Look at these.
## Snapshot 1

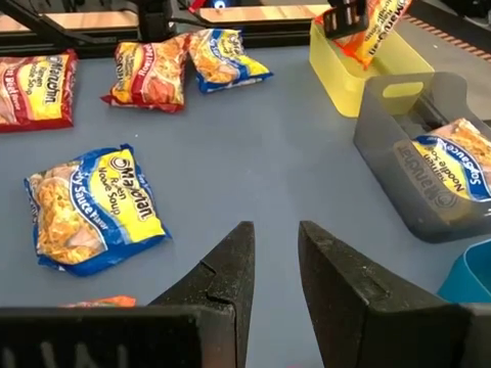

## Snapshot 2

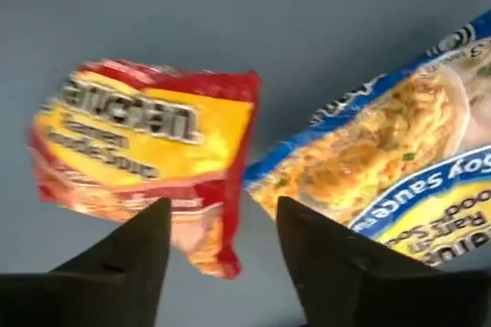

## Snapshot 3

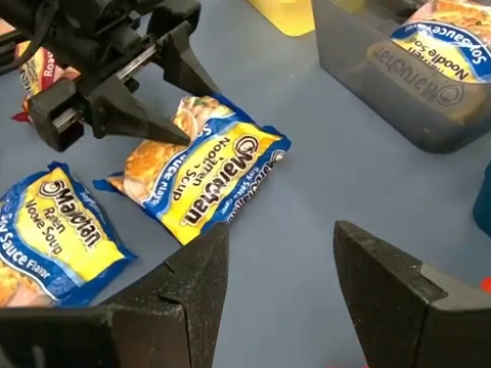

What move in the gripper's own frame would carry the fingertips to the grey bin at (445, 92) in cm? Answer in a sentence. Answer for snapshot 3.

Move the gripper 11.7 centimeters right, 3.3 centimeters up and 13.7 centimeters forward.

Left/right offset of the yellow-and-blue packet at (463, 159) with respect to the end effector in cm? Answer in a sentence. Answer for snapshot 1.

It comes to 21.7 centimeters right.

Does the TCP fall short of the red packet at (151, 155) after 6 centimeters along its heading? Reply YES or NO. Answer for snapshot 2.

NO

